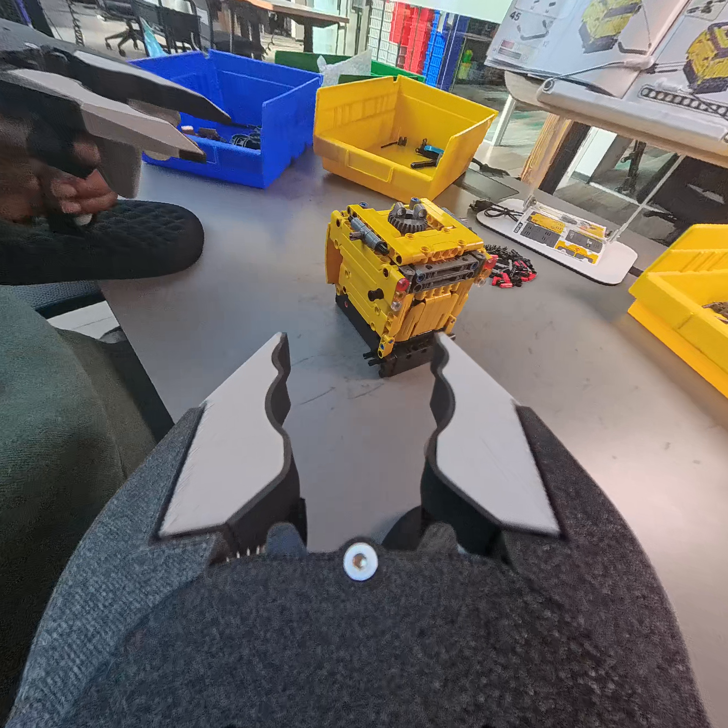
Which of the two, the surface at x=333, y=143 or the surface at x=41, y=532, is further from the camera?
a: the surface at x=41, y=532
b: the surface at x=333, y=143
b
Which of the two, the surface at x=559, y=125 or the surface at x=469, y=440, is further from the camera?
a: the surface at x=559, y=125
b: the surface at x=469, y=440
a
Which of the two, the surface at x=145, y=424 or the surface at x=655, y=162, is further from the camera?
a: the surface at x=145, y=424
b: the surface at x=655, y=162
b
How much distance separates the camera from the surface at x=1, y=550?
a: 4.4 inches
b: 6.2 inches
a
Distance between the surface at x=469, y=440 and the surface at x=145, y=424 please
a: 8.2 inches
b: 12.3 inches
a
